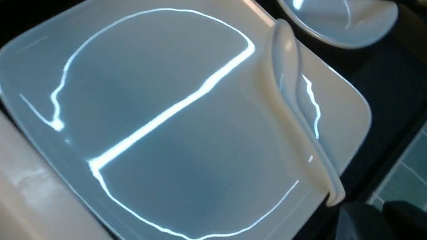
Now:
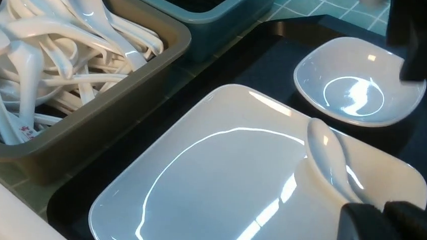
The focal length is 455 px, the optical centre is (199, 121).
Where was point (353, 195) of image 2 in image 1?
[297, 109]
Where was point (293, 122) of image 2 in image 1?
[257, 18]
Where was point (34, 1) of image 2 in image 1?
out of view
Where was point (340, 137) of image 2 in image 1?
[299, 46]
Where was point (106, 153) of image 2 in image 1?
out of view
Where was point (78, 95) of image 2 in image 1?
out of view
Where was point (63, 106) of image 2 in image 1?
out of view
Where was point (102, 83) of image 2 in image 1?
out of view
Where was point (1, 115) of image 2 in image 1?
out of view
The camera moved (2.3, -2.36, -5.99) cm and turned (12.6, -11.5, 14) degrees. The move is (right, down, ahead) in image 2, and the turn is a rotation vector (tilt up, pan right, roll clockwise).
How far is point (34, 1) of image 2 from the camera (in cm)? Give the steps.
In image 1: out of view, so can't triangulate
Depth by eye: about 49.0 cm
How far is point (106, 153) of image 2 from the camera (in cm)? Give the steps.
In image 1: out of view, so can't triangulate
Depth by eye: about 45.7 cm
